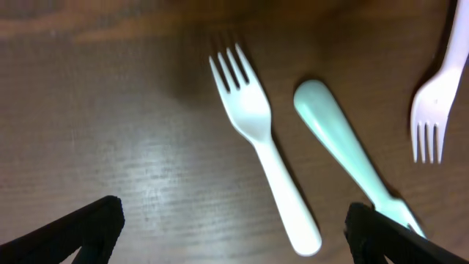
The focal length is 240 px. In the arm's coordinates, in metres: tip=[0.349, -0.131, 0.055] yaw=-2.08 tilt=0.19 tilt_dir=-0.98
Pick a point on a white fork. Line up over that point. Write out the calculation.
White fork: pixel (258, 139)
Going straight down, the gripper lands at: (224, 156)
Gap right in the picture ≈ 0.023 m
Gap up in the picture ≈ 0.012 m
Picture right, in the arm's axes = (cos(yaw), sin(yaw)) = (cos(-2.08), sin(-2.08)) = (-0.487, -0.873)
Picture up, in the arm's axes = (-sin(yaw), cos(yaw)) = (0.873, -0.487)
Move = gap right × picture right + gap up × picture up = 0.023 × (-0.487, -0.873) + 0.012 × (0.873, -0.487) = (-0.001, -0.026) m
Goal = tip + move = (0.349, -0.131) + (-0.001, -0.026) = (0.348, -0.157) m
Length of the move = √((-0.001)² + (-0.026)²) = 0.026 m
Already lined up (within 0.02 m)? 0.026 ≥ 0.02, so no
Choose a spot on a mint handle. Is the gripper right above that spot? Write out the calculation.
Mint handle: pixel (344, 153)
Going straight down, the gripper lands at: (224, 156)
Gap right in the picture ≈ 0.084 m
Gap up in the picture ≈ 0.001 m
Picture right, in the arm's axes = (cos(yaw), sin(yaw)) = (cos(-2.08), sin(-2.08)) = (-0.487, -0.873)
Picture up, in the arm's axes = (-sin(yaw), cos(yaw)) = (0.873, -0.487)
Move = gap right × picture right + gap up × picture up = 0.084 × (-0.487, -0.873) + 0.001 × (0.873, -0.487) = (-0.040, -0.074) m
Goal = tip + move = (0.349, -0.131) + (-0.040, -0.074) = (0.309, -0.205) m
Length of the move = √((-0.040)² + (-0.074)²) = 0.084 m
Lined up (within 0.02 m)? 0.084 ≥ 0.02, so no
